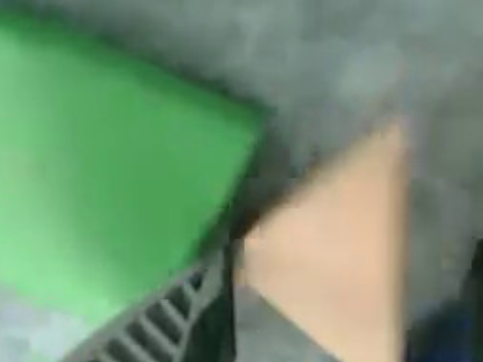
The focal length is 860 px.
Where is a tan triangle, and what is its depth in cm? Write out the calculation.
Location: (326, 254)
Opposite edges: (245, 261), (404, 263)
Apparent span = sqrt((404 - 245)**2 + (263 - 261)**2) = 159 px
Actual span ~ 2.2 cm
Distance = focal length * actual span / apparent span = 860 * 2.2 / 159 = 11.9 cm
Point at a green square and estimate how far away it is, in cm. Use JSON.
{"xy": [86, 169], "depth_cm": 11.0}
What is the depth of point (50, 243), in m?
0.116
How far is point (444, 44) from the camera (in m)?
0.105
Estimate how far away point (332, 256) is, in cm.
11.9
